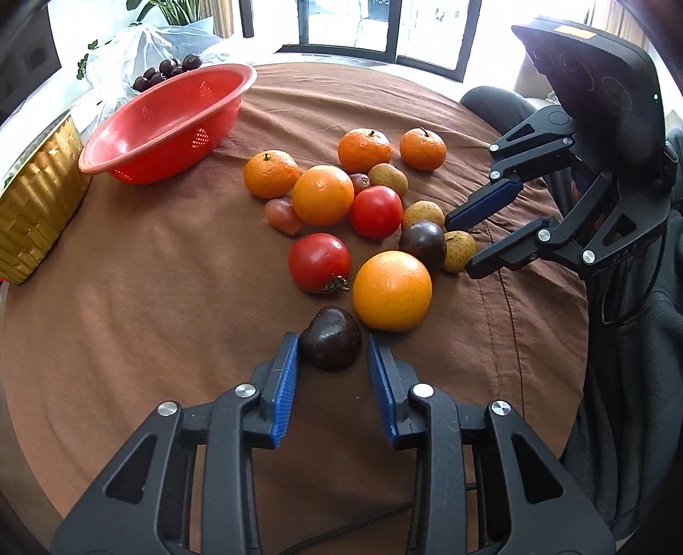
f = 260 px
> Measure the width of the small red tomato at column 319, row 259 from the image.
1.2 in
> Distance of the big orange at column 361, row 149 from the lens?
6.6 in
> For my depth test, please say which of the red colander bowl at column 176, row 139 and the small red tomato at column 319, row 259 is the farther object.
The red colander bowl
